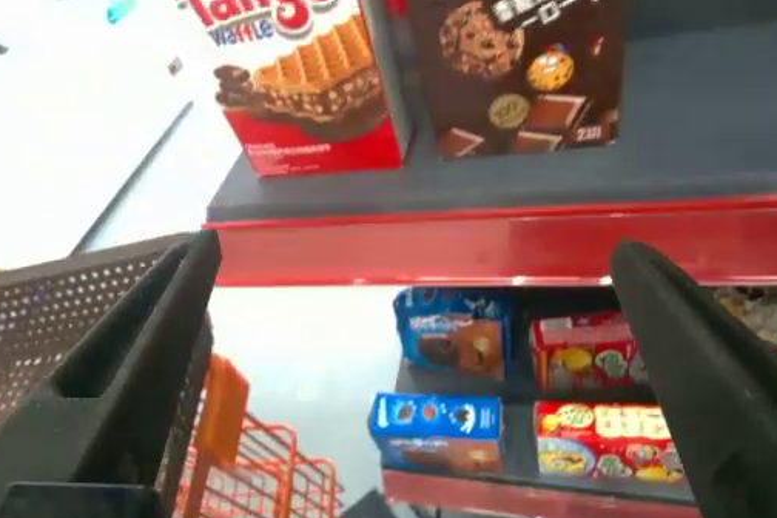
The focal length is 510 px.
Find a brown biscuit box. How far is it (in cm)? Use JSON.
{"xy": [520, 51], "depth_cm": 22.6}
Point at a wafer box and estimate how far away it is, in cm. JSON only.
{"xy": [307, 96], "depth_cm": 26.5}
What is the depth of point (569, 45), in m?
0.220
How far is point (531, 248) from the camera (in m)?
0.246
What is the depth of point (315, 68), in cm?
25.2
